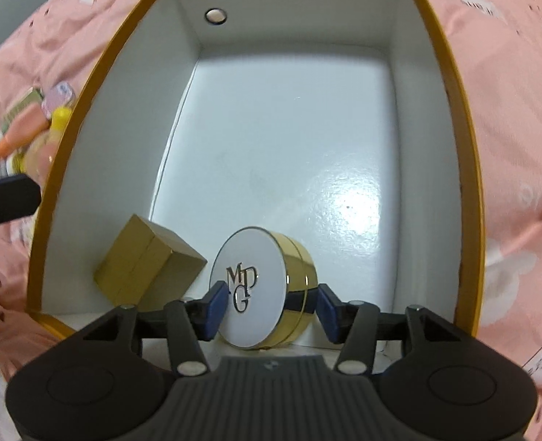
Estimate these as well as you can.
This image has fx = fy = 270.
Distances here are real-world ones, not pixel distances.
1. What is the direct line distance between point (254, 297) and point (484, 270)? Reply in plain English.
It's about 10.5 cm.
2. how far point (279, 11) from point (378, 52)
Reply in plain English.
About 11.2 cm apart.
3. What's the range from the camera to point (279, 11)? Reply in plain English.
21.1 cm.
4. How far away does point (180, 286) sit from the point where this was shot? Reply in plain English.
The depth is 18.9 cm.
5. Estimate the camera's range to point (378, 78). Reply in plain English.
The depth is 22.9 cm.
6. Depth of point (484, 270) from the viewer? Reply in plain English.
Roughly 7.7 cm from the viewpoint.
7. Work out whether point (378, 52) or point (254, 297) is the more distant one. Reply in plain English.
Point (378, 52), I'd say.
